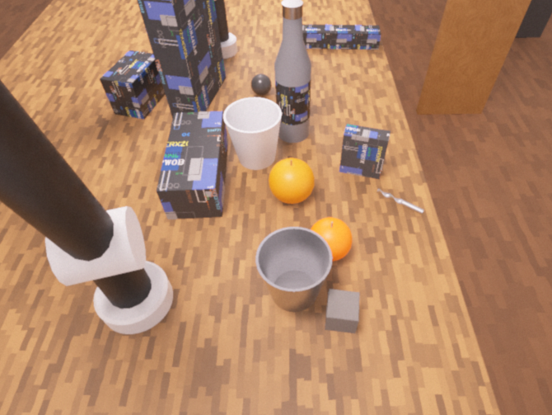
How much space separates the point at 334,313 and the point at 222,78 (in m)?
0.584

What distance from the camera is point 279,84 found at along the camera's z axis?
63.6 centimetres

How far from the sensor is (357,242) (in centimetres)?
56.6

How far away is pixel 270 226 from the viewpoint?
0.592m

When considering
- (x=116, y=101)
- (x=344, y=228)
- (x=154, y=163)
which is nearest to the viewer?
(x=344, y=228)

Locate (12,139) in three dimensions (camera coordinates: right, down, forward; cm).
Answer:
(-16.0, -4.1, 24.6)

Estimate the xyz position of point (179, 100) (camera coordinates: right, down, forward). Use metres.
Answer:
(-0.179, -0.199, 0.736)

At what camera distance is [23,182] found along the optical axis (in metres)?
0.270

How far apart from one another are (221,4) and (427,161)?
4.958 feet

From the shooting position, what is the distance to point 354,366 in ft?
1.477

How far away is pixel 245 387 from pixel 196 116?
0.435 metres

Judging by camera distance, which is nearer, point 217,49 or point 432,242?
point 432,242

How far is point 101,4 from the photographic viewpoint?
1.128 metres

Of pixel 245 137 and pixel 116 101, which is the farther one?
pixel 116 101

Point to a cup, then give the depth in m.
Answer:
(293, 266), 0.531 m

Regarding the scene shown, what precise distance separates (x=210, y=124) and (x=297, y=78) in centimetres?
16.1

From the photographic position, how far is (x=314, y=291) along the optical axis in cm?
45.0

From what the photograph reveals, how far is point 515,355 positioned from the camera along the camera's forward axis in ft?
4.444

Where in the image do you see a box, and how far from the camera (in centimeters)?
[184, 37], 65.1 centimeters
